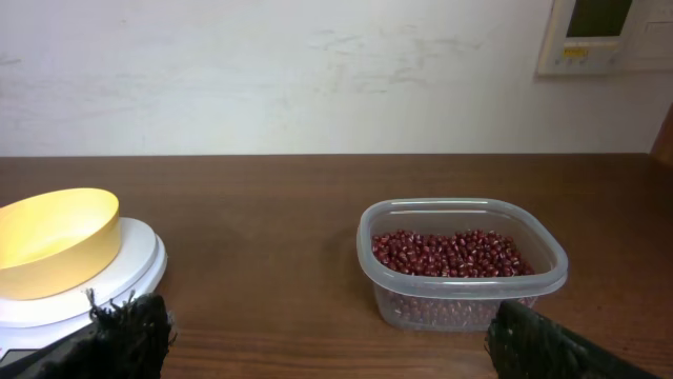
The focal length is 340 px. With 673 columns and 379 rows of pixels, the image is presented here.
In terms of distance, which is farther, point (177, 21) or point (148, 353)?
point (177, 21)

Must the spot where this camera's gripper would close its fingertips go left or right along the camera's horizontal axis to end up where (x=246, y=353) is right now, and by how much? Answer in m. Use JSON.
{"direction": "left", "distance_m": 0.070}

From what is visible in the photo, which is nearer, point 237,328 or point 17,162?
point 237,328

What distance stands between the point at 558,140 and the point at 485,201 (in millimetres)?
391

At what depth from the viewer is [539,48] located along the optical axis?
53.8 centimetres

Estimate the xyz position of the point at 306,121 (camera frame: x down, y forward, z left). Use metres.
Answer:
(-0.118, 0.603, 0.048)

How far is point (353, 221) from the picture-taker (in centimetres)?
44.0

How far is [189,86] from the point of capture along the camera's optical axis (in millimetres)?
577

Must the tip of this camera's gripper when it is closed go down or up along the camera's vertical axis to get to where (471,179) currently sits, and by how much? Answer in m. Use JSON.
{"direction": "up", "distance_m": 0.049}

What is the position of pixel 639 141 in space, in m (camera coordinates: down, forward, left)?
(-0.085, 0.609, -0.552)

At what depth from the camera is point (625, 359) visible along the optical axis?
0.265 meters

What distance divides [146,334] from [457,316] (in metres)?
0.242

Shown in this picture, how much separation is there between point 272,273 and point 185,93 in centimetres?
38.7

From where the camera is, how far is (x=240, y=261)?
37.5 centimetres

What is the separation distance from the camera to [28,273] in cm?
25.7

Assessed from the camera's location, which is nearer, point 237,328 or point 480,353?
point 480,353

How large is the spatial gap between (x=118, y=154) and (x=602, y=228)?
0.778m

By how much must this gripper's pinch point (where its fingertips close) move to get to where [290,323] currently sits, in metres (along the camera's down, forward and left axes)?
(0.085, 0.207, 0.038)

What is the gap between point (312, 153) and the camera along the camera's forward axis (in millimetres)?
632

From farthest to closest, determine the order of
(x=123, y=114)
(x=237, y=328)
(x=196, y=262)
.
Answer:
(x=123, y=114), (x=196, y=262), (x=237, y=328)

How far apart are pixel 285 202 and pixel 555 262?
33.0cm

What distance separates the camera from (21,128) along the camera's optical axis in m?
0.618

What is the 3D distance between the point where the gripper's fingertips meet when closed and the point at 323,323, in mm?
223

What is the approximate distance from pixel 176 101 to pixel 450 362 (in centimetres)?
56.6

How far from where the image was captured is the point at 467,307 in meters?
0.261

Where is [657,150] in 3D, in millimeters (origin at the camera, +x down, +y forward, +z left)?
(-69, 605, -580)

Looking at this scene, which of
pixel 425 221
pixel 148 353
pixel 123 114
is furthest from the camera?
pixel 123 114
